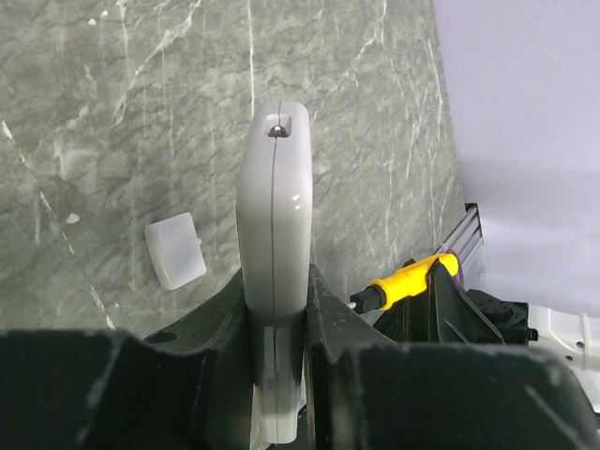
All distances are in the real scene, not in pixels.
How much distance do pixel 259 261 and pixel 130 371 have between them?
2.04 inches

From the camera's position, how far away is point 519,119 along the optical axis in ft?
1.942

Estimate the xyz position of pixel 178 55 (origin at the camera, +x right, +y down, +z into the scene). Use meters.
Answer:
(-0.087, -0.124, 0.264)

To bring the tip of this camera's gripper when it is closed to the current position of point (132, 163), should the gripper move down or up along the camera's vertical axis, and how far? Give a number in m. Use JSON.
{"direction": "up", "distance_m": 0.060}

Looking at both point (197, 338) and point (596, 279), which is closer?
point (197, 338)

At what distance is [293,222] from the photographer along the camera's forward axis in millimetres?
80

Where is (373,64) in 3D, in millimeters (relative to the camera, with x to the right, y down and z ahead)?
(92, -200, 447)

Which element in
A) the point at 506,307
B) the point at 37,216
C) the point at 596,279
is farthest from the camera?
the point at 596,279

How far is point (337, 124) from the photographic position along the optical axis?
39.9 centimetres

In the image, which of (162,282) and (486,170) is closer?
(162,282)

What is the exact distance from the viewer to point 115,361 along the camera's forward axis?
3.4cm

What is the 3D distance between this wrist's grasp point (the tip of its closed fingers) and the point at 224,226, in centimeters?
15.7

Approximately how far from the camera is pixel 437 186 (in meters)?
0.584

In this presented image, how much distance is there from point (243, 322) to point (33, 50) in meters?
0.213

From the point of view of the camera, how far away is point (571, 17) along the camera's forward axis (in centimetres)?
50.1

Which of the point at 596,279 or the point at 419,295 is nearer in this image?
the point at 419,295

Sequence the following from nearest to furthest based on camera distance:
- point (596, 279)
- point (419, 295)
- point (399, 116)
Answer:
point (419, 295) → point (399, 116) → point (596, 279)

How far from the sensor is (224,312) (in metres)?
0.093

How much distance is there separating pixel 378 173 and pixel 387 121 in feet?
0.237

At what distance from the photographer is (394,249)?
19.28 inches

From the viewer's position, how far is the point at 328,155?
0.388 m

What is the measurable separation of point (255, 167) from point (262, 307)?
0.123 feet

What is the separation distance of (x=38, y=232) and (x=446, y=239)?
571 mm

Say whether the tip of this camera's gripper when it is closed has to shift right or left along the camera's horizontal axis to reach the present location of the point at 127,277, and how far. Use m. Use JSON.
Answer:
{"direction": "left", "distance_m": 0.108}

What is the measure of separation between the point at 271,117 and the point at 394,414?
83 millimetres

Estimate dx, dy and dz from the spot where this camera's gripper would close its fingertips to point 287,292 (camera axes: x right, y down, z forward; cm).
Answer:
(0.3, -0.1, -5.6)

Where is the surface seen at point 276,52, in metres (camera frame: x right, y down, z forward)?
(-0.021, -0.159, 0.332)
